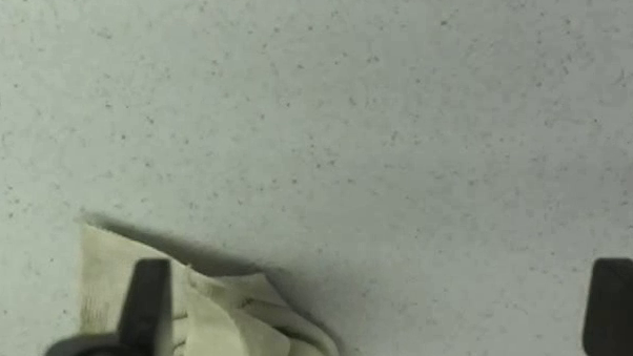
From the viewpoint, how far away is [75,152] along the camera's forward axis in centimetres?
38.0

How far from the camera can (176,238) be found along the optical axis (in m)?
0.403

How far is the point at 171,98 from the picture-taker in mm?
366

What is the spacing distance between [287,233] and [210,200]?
0.144 ft

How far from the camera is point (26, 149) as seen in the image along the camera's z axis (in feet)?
1.245

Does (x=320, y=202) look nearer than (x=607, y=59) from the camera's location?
No

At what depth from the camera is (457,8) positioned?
1.131 ft

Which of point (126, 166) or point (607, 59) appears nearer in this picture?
point (607, 59)

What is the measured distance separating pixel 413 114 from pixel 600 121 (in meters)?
0.083

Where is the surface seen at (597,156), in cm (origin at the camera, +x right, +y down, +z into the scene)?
(12.9, -1.0, 37.8)

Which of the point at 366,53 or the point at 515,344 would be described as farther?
the point at 515,344

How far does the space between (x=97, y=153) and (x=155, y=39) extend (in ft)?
0.225

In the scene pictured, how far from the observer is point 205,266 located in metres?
0.412

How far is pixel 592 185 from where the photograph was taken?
0.385 m

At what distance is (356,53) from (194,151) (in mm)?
93

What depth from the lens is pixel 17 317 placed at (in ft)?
1.414

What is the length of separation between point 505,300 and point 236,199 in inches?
5.97

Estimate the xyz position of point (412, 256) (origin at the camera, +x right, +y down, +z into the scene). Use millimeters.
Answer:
(49, 41, 408)

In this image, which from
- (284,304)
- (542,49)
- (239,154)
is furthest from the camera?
(284,304)

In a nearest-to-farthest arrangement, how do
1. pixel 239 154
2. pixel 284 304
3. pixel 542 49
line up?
1. pixel 542 49
2. pixel 239 154
3. pixel 284 304

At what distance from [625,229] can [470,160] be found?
0.278 ft

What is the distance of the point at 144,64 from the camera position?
359 millimetres

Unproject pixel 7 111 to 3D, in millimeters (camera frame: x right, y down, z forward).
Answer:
(-154, -33, 371)
